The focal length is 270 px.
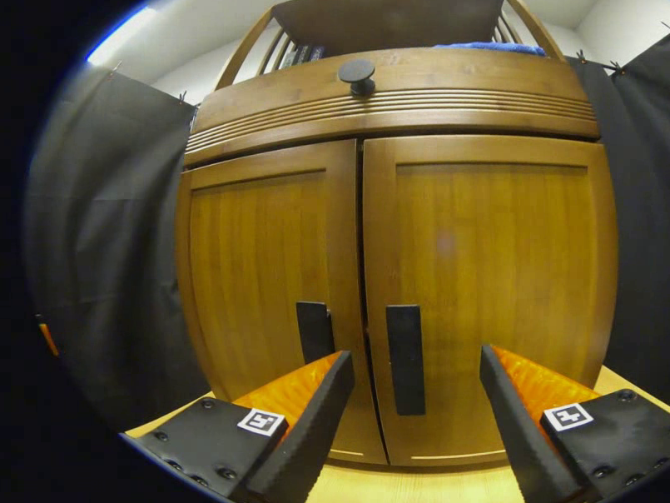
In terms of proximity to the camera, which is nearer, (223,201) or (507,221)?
(507,221)

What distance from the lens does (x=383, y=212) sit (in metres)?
0.26

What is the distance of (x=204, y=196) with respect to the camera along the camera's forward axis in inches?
13.39

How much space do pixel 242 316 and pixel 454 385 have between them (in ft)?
0.90

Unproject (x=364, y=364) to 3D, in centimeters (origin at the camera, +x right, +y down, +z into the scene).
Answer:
(2.6, 14.3, 27.5)

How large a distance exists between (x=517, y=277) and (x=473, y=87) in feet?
0.82

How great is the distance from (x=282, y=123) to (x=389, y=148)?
144 mm

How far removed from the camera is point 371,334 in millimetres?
271

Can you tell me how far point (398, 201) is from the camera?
255 millimetres

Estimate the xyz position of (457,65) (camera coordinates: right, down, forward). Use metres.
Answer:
(0.129, -0.262, 0.227)

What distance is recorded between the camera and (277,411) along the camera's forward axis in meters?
0.09

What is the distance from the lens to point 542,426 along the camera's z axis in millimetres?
51

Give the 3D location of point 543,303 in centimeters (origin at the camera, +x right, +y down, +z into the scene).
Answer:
(20.9, 6.7, 21.0)

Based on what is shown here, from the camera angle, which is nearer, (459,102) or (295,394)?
(295,394)

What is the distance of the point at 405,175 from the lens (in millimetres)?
250

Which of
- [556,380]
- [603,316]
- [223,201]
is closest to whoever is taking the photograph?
[556,380]

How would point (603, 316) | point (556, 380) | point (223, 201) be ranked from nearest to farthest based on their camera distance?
point (556, 380) → point (603, 316) → point (223, 201)

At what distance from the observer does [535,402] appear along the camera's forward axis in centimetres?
6.6

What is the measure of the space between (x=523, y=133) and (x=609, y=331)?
11.55 inches

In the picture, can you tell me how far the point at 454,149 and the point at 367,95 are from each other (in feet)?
0.42

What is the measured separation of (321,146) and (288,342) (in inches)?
10.15

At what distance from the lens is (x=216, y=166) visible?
1.069 feet

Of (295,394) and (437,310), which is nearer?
(295,394)
